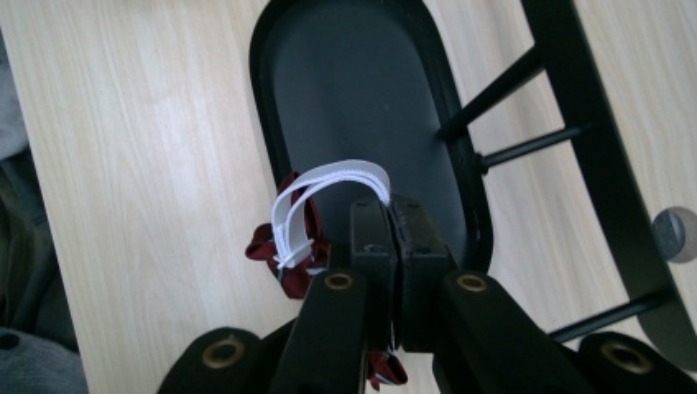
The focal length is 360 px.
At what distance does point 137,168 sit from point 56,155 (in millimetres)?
69

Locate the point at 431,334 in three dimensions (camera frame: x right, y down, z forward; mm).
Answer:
(19, 31, 80)

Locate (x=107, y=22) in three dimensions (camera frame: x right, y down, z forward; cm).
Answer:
(-20.7, -15.2, 30.6)

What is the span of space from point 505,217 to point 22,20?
0.446m

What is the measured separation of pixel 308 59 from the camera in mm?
303

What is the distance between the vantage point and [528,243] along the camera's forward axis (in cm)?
30.4

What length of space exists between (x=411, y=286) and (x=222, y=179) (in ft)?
0.839

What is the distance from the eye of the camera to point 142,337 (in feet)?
0.963

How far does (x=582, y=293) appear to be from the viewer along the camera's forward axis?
303 millimetres

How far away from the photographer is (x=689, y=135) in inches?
12.30

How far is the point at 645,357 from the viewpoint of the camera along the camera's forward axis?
5.4cm

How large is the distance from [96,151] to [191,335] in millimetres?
175

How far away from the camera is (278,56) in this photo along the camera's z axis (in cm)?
30.3

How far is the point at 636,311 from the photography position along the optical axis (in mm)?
125

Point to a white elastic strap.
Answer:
(347, 171)
